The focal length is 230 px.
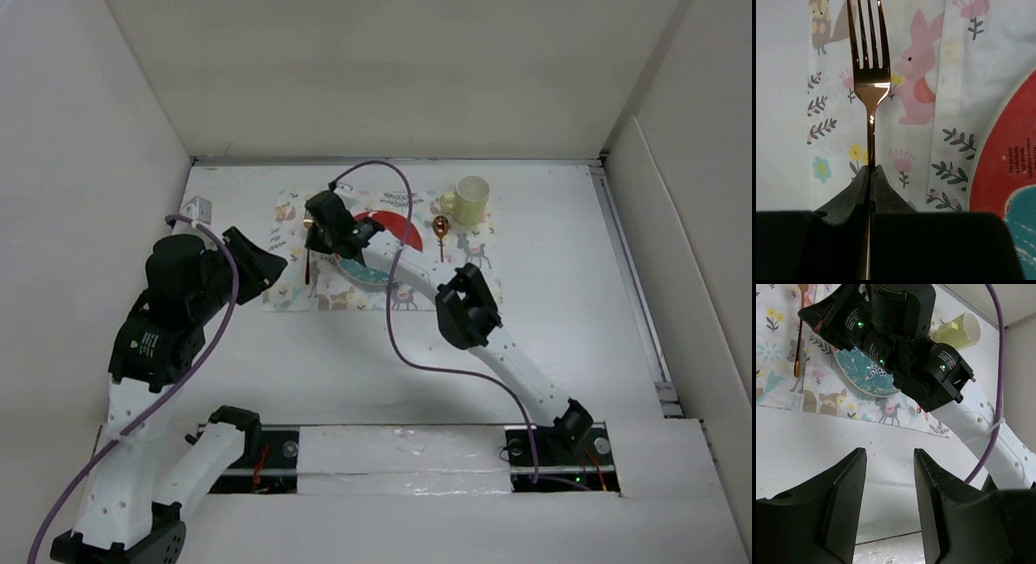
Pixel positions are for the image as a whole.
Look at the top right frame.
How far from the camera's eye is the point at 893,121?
0.175 meters

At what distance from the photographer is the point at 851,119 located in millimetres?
194

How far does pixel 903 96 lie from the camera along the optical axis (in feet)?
0.555

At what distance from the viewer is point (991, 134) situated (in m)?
0.123

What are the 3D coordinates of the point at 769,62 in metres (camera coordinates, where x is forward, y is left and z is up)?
(0.242, 0.138, 0.085)

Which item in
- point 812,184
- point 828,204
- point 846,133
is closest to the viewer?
point 828,204

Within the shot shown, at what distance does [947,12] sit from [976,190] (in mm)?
111

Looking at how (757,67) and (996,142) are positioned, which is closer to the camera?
(996,142)

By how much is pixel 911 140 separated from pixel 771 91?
0.575 ft

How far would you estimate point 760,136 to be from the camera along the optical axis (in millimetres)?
265

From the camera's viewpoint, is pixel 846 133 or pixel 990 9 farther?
pixel 846 133

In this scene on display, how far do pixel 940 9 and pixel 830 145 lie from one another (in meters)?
0.140

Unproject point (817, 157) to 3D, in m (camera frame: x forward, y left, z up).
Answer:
(0.220, 0.077, -0.017)

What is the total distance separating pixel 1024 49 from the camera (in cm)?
13.1

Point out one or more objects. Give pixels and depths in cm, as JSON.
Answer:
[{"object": "fork", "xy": [867, 70], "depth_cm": 14.3}, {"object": "placemat", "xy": [950, 75], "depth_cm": 15.1}]

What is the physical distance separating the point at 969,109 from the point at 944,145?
28mm

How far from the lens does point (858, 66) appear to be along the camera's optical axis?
0.143 metres

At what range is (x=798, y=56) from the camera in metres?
0.219
